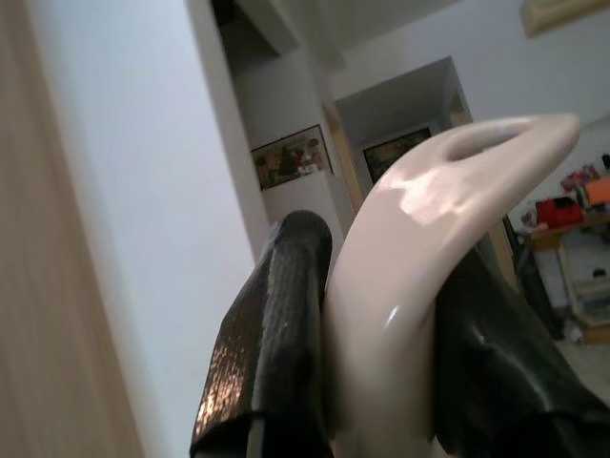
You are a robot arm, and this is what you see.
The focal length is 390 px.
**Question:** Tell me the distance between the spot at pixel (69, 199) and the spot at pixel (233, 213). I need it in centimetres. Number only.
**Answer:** 40.8

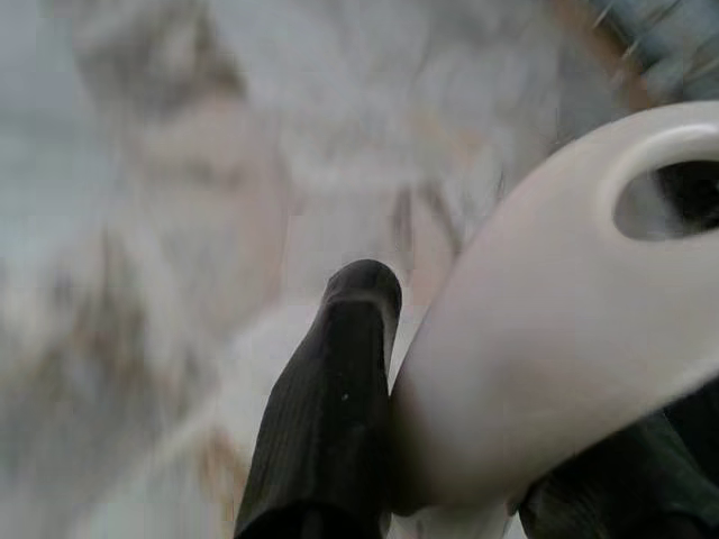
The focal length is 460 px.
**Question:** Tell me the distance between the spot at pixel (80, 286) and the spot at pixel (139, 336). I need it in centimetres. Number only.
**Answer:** 11.6

